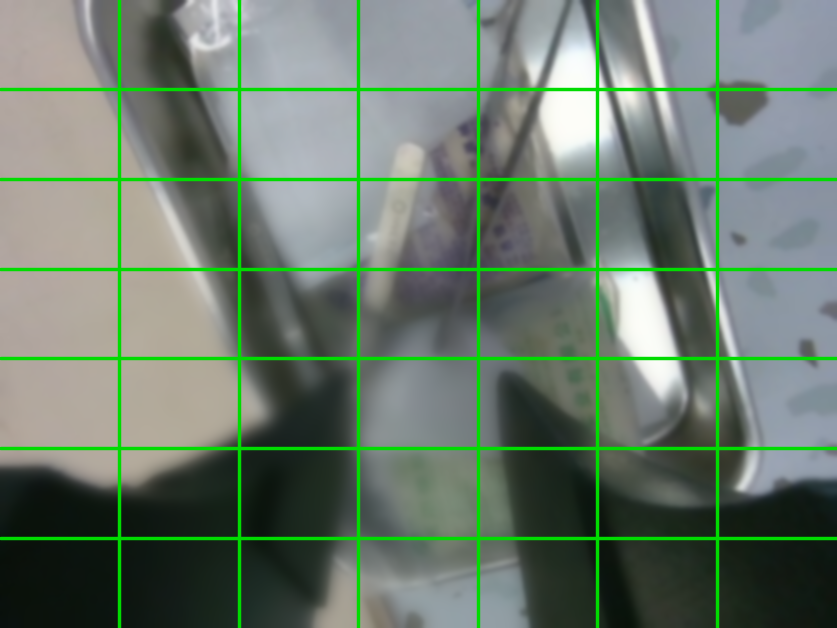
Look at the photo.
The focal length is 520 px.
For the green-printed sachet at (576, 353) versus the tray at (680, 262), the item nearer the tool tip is the green-printed sachet.
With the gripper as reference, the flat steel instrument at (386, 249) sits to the left.
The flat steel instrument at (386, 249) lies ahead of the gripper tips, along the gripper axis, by 4.8 cm.
